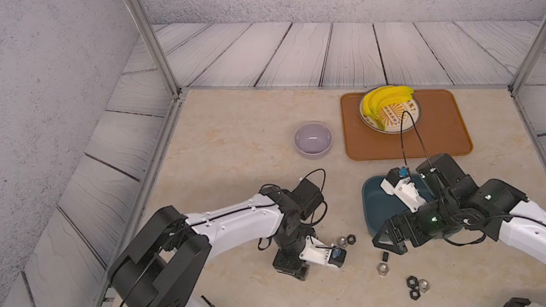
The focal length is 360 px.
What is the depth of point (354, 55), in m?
1.163
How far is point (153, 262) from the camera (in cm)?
47.5
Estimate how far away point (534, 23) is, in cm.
108.5
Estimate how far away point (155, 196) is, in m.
0.978
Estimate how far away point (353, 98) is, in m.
1.191
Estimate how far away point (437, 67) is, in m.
1.211
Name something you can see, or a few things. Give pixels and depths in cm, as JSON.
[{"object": "yellow banana bunch", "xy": [374, 100], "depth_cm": 111.7}, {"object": "brown rectangular mat", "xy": [442, 122], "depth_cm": 112.2}]
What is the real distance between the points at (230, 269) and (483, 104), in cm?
91.2
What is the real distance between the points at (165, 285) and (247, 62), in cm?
84.2
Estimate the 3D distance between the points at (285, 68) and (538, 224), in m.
0.881
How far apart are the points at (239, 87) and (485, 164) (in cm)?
83.1
